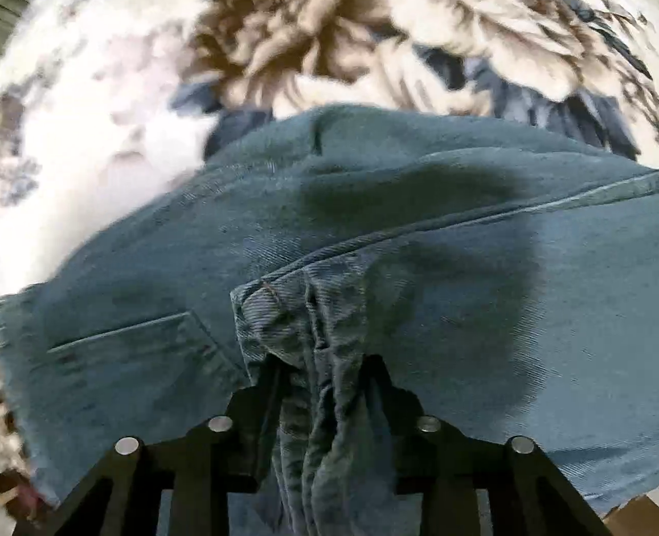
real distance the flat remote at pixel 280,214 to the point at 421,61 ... not visible
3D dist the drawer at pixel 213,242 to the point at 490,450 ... drawer not found
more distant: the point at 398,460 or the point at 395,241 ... the point at 395,241
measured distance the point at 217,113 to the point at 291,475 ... 20.5 centimeters
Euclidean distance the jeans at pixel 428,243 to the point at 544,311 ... 6.7 centimeters
